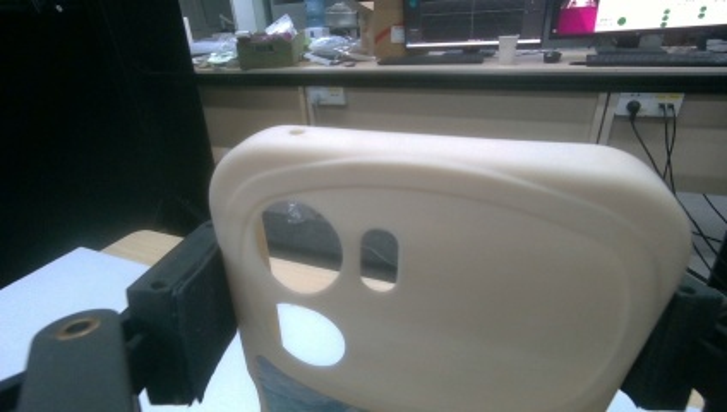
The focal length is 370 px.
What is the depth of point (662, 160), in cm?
126.3
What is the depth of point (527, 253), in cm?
6.2
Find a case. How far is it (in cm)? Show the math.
Pixel: (479, 284)
Opposite edges: (226, 261), (674, 289)
Apparent size = sqrt((674 - 226)**2 + (289 - 261)**2) = 449 px
True size ~ 8.2 cm
Distance = focal length * true size / apparent size = 370 * 8.2 / 449 = 6.8 cm
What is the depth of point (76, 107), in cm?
122.9
